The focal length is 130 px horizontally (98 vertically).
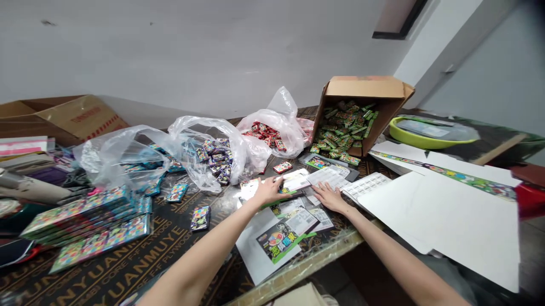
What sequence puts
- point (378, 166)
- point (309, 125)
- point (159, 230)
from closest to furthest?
point (159, 230) → point (378, 166) → point (309, 125)

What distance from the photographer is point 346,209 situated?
39.6 centimetres

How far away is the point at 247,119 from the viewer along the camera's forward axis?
2.419 ft

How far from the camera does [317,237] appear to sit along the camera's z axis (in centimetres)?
39.0

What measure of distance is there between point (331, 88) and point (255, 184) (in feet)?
1.960

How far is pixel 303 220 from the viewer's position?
425 millimetres

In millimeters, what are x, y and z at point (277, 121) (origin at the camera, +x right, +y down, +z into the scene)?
(10, -188, 623)

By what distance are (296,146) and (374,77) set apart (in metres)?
0.540

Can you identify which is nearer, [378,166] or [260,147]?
[260,147]

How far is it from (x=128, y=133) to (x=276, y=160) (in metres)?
0.567

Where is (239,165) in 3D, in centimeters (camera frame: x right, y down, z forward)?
(-14.2, 7.2, 53.0)

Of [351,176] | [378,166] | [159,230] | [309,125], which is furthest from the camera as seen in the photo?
[309,125]

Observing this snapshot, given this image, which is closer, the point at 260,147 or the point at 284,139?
the point at 260,147

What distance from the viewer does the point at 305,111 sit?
1.269m

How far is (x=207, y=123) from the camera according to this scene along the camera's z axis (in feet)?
1.779

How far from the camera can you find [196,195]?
51.3cm

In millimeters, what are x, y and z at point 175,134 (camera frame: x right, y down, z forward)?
(-378, -87, 505)

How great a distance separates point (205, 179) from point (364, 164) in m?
0.736

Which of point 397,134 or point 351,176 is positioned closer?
point 351,176

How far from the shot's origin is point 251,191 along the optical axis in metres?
0.515

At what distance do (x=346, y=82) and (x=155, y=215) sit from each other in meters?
0.973

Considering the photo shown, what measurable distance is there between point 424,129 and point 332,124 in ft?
1.565

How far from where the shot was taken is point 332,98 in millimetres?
711
